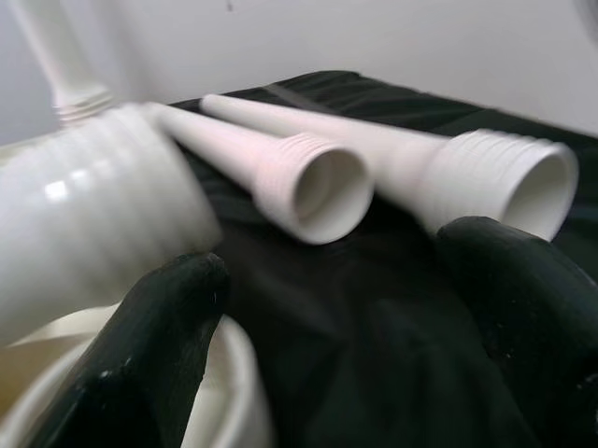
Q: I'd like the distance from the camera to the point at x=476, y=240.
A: ~8.1 cm.
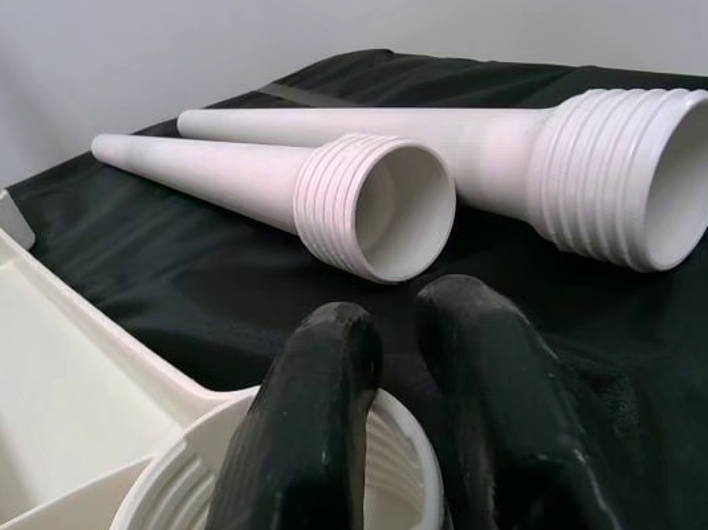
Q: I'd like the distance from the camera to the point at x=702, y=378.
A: ~13.5 cm.
